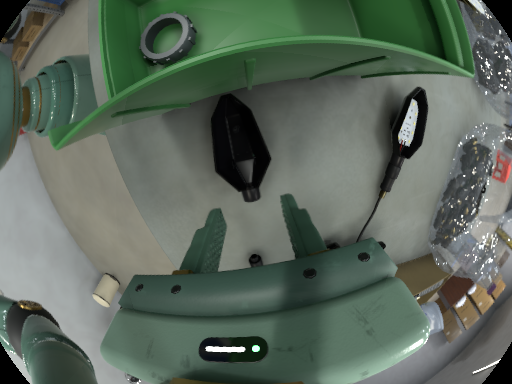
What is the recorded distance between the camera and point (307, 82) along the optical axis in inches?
5.73

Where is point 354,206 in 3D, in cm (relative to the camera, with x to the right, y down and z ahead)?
(13.1, 1.9, 21.3)

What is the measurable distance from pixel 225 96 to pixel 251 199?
96mm

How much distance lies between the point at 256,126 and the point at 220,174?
5.3cm

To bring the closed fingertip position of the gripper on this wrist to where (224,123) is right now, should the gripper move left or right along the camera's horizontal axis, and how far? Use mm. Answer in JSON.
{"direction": "left", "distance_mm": 27}

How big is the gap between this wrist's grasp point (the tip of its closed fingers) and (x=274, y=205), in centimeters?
6.0

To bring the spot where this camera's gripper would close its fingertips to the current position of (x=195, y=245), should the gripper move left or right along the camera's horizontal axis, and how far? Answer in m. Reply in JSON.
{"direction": "left", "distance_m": 0.035}

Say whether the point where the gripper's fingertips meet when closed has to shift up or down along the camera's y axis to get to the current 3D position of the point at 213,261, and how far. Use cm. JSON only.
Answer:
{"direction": "down", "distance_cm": 2.6}

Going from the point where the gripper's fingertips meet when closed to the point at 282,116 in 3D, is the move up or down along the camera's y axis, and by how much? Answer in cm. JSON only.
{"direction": "up", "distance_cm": 9.0}

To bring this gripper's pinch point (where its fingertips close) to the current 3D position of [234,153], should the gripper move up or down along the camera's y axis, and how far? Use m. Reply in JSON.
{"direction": "up", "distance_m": 0.055}

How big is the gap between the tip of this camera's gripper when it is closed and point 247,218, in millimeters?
65

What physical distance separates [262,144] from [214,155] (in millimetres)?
44

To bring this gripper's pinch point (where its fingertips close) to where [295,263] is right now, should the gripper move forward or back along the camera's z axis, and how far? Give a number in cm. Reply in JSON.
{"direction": "back", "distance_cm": 9.2}

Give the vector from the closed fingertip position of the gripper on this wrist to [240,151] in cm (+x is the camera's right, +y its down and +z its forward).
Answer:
(-1.2, -5.7, 2.3)

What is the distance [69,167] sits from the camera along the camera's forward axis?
887mm

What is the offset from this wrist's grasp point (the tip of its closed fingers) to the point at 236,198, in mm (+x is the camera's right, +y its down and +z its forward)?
(-19, -9, 49)

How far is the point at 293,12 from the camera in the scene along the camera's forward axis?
106mm

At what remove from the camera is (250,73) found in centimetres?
6.8

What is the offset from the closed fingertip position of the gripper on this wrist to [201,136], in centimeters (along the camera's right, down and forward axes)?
(-5.1, -7.2, 1.6)

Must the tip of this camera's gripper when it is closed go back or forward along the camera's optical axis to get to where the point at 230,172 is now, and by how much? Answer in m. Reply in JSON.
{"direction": "forward", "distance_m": 0.021}
